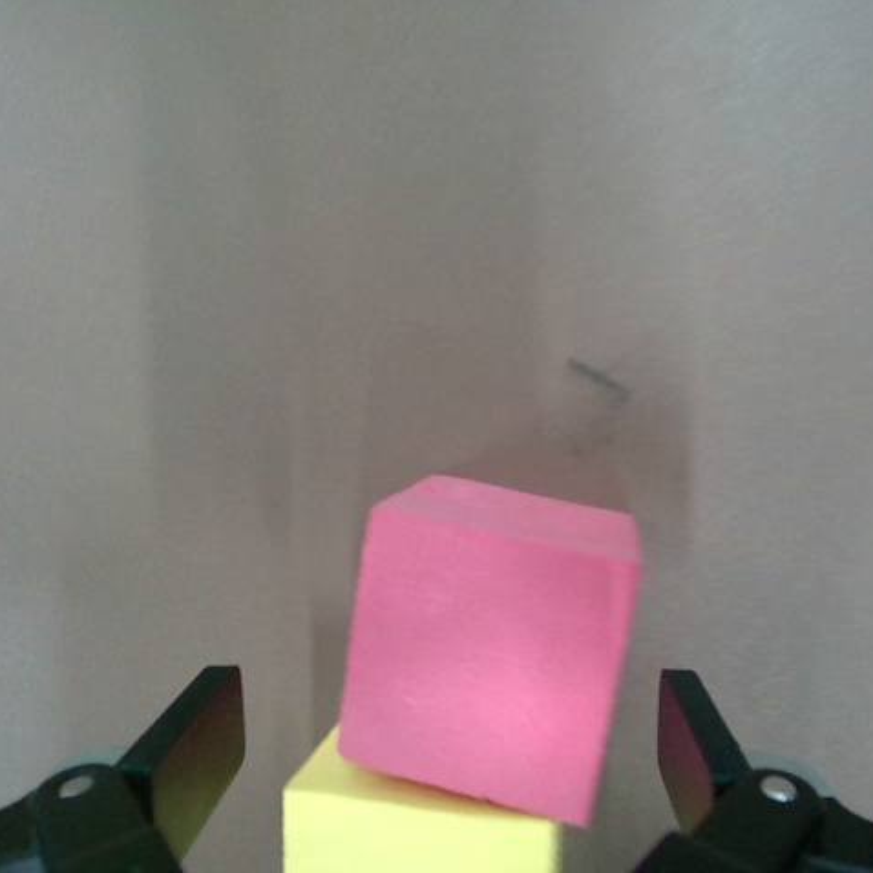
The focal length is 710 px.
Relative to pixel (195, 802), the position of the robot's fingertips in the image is higher.
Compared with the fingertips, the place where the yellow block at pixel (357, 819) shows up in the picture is lower.
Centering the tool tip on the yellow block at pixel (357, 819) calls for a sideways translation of 2 centimetres left.
